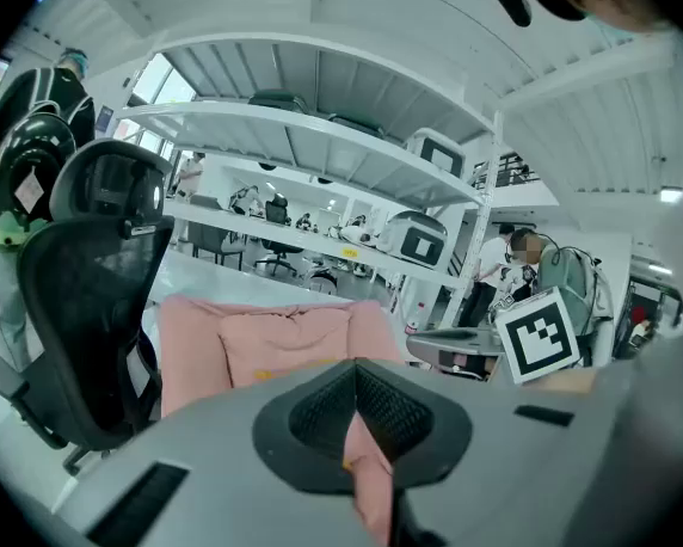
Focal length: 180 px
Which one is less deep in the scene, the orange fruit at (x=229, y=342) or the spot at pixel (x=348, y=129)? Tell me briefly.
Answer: I'd need a view that shows the orange fruit, and this one doesn't.
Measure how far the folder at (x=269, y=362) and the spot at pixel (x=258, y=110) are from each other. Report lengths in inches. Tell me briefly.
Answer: The camera can't see the folder from here.
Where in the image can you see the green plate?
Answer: This photo doesn't show any green plate.
